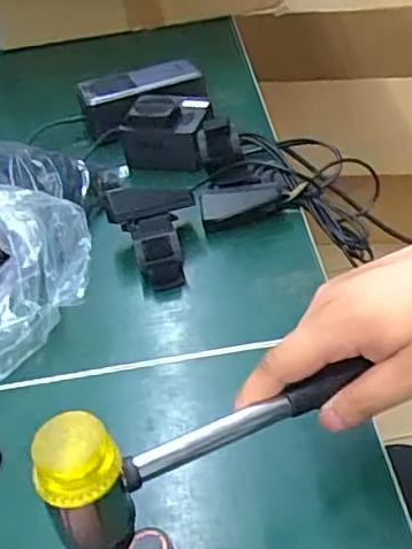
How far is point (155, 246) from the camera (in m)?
0.512
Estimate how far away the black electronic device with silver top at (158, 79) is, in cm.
69.2
